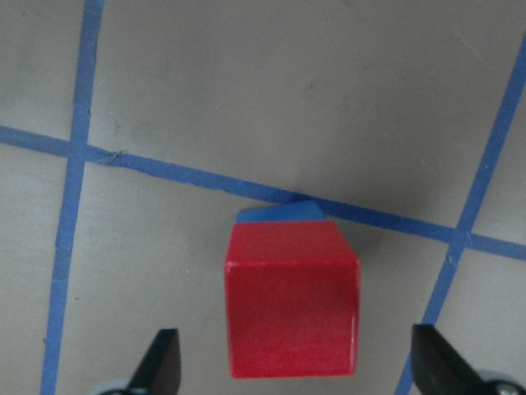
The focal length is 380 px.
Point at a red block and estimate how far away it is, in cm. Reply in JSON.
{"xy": [292, 271], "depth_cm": 13.8}
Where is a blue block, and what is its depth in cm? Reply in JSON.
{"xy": [307, 210], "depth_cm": 21.0}
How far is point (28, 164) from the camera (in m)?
0.223
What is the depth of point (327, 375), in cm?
14.5
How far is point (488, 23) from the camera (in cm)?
20.8
